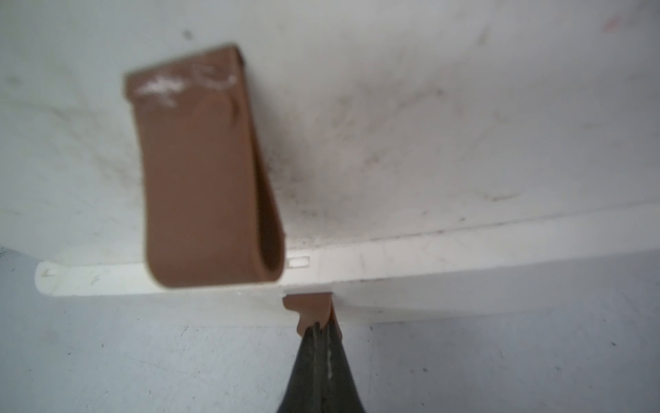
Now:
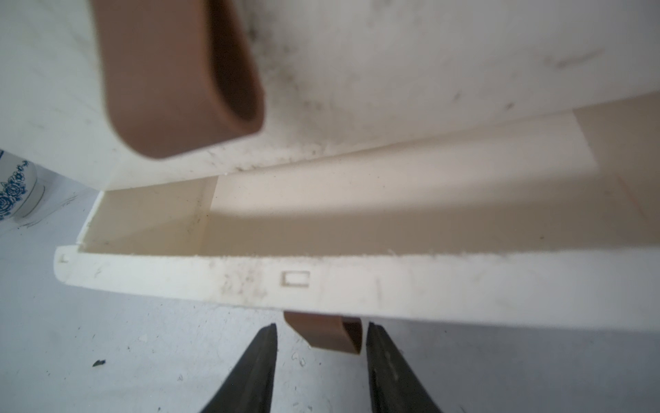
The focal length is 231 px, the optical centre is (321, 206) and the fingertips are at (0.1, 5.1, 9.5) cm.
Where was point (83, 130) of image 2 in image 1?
[67, 219]
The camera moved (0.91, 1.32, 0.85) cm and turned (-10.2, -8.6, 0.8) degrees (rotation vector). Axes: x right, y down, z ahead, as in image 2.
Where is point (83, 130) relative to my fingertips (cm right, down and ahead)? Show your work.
In image 1: (67, 219)
Lens distortion: small, but non-square pixels can throw off triangulation
Depth by eye: about 8.7 cm
Right of the camera: about -9.0 cm
Down from the camera: about -2.7 cm
From the fingertips = (right, down, depth) - fingertips = (-9.0, -2.7, 8.7) - (0.1, 5.1, 9.5) = (-9.1, -7.8, -0.8) cm
Between the fingers? no
